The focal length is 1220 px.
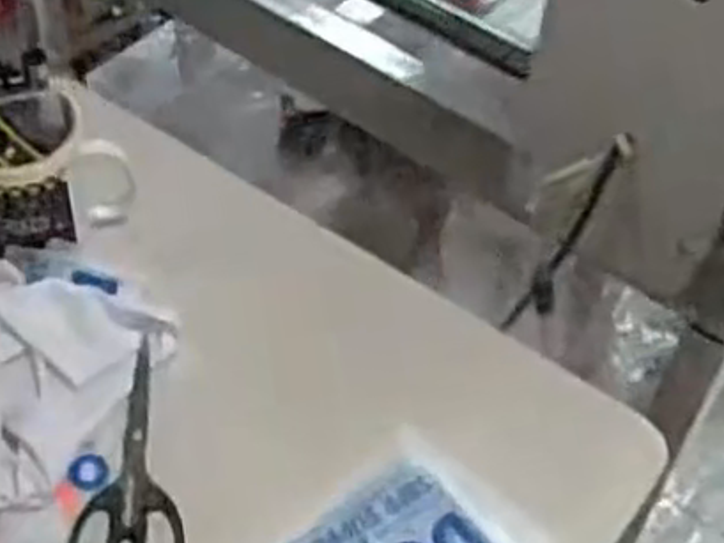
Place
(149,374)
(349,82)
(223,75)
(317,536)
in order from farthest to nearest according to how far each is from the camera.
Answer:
(223,75), (349,82), (149,374), (317,536)

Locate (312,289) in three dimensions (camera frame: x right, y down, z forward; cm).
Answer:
(-3.3, 1.2, 81.9)

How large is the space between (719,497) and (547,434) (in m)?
0.701

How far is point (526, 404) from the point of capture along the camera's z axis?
0.789 meters

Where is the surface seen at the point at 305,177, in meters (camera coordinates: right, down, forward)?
(-0.066, -0.108, 1.406)

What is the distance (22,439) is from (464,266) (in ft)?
2.417

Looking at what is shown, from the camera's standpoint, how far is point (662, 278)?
0.898 metres

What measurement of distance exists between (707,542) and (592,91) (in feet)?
2.610

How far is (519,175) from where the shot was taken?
93.3 cm

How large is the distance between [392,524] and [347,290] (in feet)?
0.595

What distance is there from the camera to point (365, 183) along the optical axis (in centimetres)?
135.0

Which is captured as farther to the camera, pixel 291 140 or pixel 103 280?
pixel 291 140

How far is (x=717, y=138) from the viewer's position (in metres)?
0.805

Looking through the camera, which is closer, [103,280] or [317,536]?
[317,536]

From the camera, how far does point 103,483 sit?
70.5 cm

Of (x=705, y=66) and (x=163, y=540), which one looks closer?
(x=163, y=540)

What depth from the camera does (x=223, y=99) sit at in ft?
5.441

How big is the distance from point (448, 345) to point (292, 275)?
11.3 cm

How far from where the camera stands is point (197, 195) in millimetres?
822

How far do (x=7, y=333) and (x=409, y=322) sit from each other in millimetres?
261

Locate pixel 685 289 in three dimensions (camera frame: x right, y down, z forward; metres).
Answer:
(0.233, 0.013, 0.905)

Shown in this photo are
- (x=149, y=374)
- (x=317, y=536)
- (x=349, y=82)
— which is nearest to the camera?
(x=317, y=536)

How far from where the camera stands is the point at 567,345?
1453 mm
